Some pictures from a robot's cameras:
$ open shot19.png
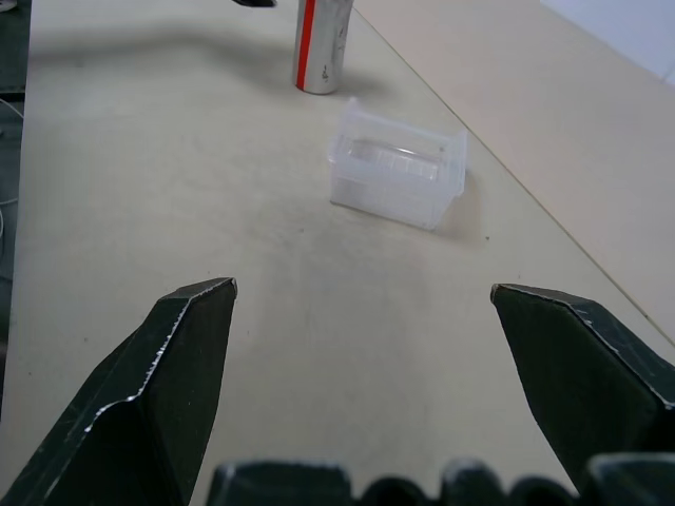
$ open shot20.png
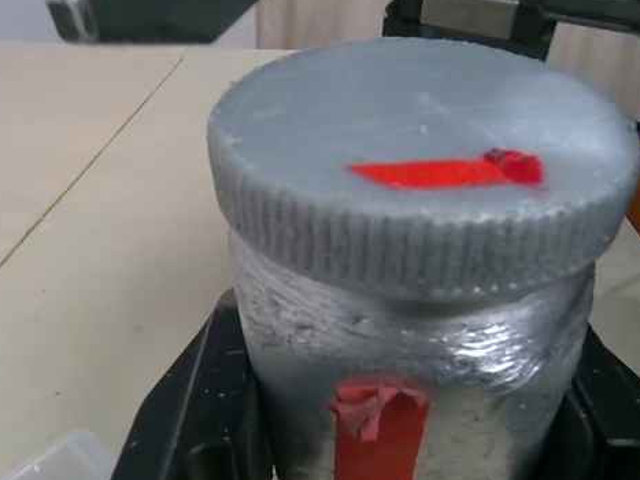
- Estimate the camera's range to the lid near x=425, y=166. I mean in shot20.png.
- It's 5.4 centimetres away.
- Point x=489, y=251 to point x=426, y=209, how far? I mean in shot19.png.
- It's about 5.4 centimetres.
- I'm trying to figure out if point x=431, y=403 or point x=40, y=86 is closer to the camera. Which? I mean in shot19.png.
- Closer: point x=431, y=403
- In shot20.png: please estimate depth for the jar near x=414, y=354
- 5.4 centimetres or so.
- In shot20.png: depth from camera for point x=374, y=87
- 6.5 centimetres, roughly.
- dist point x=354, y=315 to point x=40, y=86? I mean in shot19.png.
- Approximately 32.4 centimetres.
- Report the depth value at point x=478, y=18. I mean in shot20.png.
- Point x=478, y=18 sits about 9.3 centimetres away.
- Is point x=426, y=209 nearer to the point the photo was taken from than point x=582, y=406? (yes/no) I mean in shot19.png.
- no
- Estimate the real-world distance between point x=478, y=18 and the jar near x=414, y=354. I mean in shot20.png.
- Somewhere around 6.6 centimetres.
